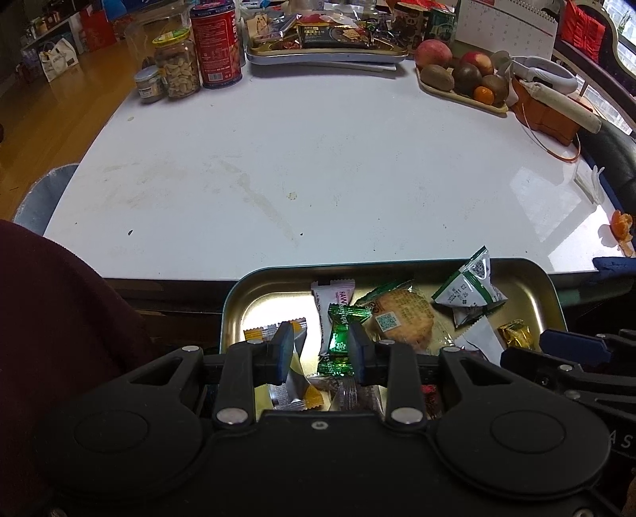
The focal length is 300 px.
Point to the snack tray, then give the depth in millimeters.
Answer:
(326, 54), 433 millimeters

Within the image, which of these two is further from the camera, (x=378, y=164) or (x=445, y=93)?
(x=445, y=93)

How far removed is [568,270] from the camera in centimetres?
28.9

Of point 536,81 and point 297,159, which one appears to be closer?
point 297,159

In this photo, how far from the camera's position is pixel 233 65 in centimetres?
42.0

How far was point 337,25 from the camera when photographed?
44.1 centimetres

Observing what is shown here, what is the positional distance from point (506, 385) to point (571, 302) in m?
0.412

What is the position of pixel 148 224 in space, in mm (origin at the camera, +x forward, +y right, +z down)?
(294, -196, -38)

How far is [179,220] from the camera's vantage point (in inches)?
11.72

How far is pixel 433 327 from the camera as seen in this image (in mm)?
244

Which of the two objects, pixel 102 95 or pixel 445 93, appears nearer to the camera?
pixel 445 93

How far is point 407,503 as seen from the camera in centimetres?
3.6

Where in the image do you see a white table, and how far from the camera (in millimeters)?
[318, 159], 350 millimeters

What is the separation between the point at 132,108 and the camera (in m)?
0.424

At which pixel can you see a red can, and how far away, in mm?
(217, 44), 368 mm

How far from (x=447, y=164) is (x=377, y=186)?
11.8cm

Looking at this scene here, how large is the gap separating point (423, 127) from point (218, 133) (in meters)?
0.303

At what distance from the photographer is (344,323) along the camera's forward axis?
0.736ft

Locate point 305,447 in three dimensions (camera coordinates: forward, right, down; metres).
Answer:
(0.051, -0.003, 0.038)

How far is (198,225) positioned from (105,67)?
1.970m

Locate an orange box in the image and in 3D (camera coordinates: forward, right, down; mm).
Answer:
(545, 115), at (412, 448, -284)
